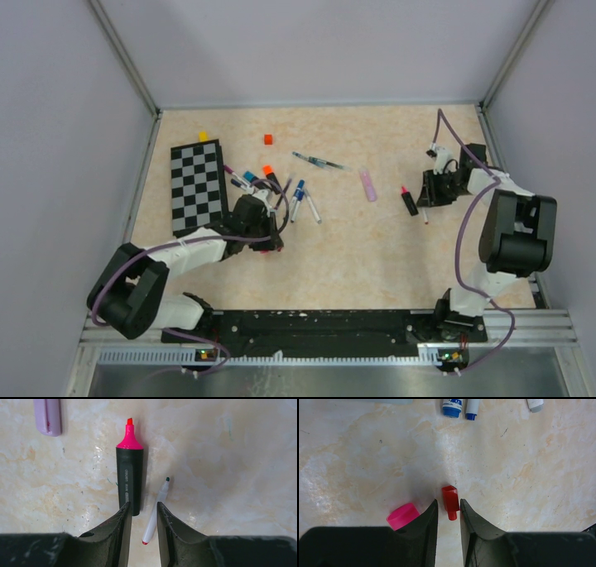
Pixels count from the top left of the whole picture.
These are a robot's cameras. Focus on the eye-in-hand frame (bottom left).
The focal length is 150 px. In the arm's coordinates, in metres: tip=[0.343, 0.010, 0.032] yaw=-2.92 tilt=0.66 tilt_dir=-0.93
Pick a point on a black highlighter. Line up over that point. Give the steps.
Black highlighter: at (129, 479)
Spot straight below the gripper: (150, 498)
Offset right in the image ≈ -0.017 m
Offset up in the image ≈ 0.023 m
Image right, in the arm's axes = (cos(yaw), sin(yaw)) = (cos(-2.92), sin(-2.92)) = (-0.976, -0.220)
Image up, in the arm's axes = (-sin(yaw), cos(yaw)) = (0.220, -0.976)
Move = offset right × image right + offset up × image up = -0.017 × (-0.976, -0.220) + 0.023 × (0.220, -0.976) = (0.022, -0.019) m
New position = tip + move = (0.343, 0.010) + (0.022, -0.019) = (0.365, -0.009) m
Length of the move = √(0.022² + (-0.019)²) = 0.029 m
Lined up already (within 0.02 m)? 0.029 ≥ 0.02, so no
